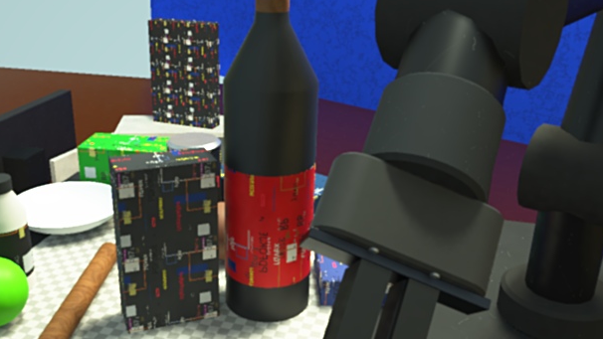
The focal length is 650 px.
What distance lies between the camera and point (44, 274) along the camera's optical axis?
706 mm

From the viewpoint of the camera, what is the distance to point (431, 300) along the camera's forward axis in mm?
331

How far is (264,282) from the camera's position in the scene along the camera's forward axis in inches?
24.53

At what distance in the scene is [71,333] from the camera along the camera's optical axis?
0.586m

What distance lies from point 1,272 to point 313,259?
1.103 feet

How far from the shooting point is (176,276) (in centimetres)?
61.0

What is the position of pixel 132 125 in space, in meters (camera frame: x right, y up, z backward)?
(-0.507, 0.132, -1.932)

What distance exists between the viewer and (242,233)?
612mm

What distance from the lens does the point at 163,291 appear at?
610mm

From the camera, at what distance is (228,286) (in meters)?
0.651

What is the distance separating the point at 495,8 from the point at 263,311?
1.249 ft

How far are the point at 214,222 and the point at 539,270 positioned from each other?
0.315 m

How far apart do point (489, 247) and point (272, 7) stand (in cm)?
30.7

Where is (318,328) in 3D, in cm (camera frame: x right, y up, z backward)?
(1.7, -15.6, -63.4)
